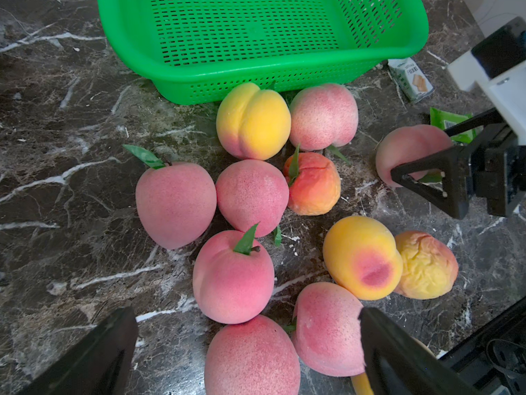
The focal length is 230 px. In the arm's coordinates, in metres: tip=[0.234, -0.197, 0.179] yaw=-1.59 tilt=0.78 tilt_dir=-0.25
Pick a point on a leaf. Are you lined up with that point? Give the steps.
Leaf: at (245, 245)
Going straight down, the gripper lands at: (218, 288)
Error right in the image: about 0.023 m
Error up in the image: about 0.032 m
Image right, in the arm's axes = (cos(yaw), sin(yaw)) = (cos(-1.59), sin(-1.59)) = (-0.019, -1.000)
Image up, in the arm's axes = (-sin(yaw), cos(yaw)) = (1.000, -0.019)
Move = error right * image right + error up * image up = 0.023 * (-0.019, -1.000) + 0.032 * (1.000, -0.019) = (0.032, -0.024) m
Goal = tip + move = (0.234, -0.197) + (0.032, -0.024) = (0.266, -0.221) m
Length of the move = sqrt(0.032^2 + (-0.024)^2) = 0.040 m
Lined up (within 0.02 m)? 0.040 >= 0.02, so no
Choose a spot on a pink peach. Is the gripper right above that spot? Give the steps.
Pink peach: at (252, 186)
Going straight down, the gripper lands at: (218, 288)
Error right in the image: about 0.029 m
Error up in the image: about 0.084 m
Image right, in the arm's axes = (cos(yaw), sin(yaw)) = (cos(-1.59), sin(-1.59)) = (-0.019, -1.000)
Image up, in the arm's axes = (-sin(yaw), cos(yaw)) = (1.000, -0.019)
Move = error right * image right + error up * image up = 0.029 * (-0.019, -1.000) + 0.084 * (1.000, -0.019) = (0.083, -0.031) m
Goal = tip + move = (0.234, -0.197) + (0.083, -0.031) = (0.317, -0.228) m
Length of the move = sqrt(0.083^2 + (-0.031)^2) = 0.089 m
Lined up (within 0.02 m)? 0.089 >= 0.02, so no
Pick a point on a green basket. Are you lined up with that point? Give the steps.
Green basket: at (206, 36)
Going straight down, the gripper lands at: (218, 288)
Error right in the image: about -0.022 m
Error up in the image: about 0.301 m
Image right, in the arm's axes = (cos(yaw), sin(yaw)) = (cos(-1.59), sin(-1.59)) = (-0.019, -1.000)
Image up, in the arm's axes = (-sin(yaw), cos(yaw)) = (1.000, -0.019)
Move = error right * image right + error up * image up = -0.022 * (-0.019, -1.000) + 0.301 * (1.000, -0.019) = (0.301, 0.016) m
Goal = tip + move = (0.234, -0.197) + (0.301, 0.016) = (0.535, -0.181) m
Length of the move = sqrt(0.301^2 + 0.016^2) = 0.301 m
Lined up (within 0.02 m)? 0.301 >= 0.02, so no
